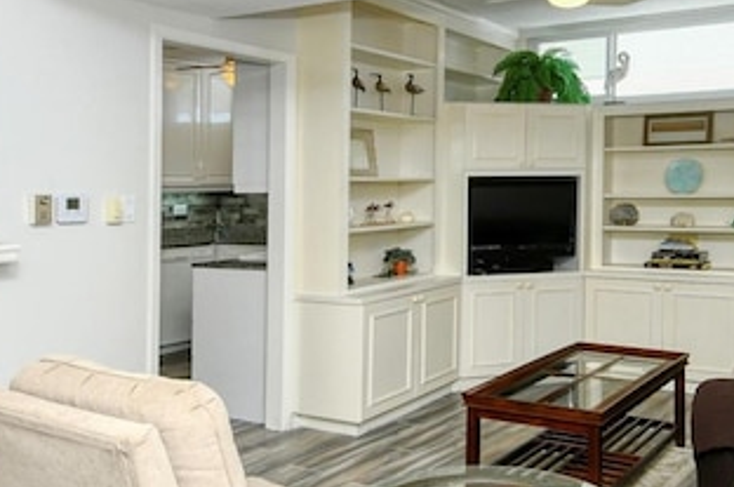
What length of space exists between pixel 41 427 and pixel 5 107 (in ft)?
5.78

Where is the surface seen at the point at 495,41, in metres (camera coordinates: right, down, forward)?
(0.97, -1.52, 6.01)

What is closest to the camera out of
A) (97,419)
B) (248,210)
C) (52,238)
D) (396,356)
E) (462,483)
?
(97,419)

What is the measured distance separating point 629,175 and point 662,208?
34 cm

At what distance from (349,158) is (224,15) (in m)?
1.06

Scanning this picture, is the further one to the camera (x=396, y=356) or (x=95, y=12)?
(x=396, y=356)

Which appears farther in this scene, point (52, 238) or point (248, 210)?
point (248, 210)

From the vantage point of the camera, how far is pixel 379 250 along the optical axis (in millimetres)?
5368

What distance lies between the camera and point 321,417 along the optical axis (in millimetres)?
4594

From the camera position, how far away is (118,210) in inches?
145

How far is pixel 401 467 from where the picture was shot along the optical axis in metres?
4.03

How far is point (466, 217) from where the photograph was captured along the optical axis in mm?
5318

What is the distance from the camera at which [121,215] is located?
12.1ft

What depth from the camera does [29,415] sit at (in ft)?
6.32

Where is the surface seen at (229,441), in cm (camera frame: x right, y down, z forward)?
(-30, 44, 190)

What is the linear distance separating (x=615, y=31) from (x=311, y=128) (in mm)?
2702

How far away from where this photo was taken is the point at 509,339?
541 cm

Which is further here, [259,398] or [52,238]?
[259,398]

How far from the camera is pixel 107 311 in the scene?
3.70m

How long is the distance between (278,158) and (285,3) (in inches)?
43.3

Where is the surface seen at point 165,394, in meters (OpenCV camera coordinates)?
(-0.44, 0.33, 1.89)

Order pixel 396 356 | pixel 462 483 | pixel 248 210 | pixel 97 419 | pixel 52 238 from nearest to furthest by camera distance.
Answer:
1. pixel 97 419
2. pixel 462 483
3. pixel 52 238
4. pixel 396 356
5. pixel 248 210

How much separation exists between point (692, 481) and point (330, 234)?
2182 mm
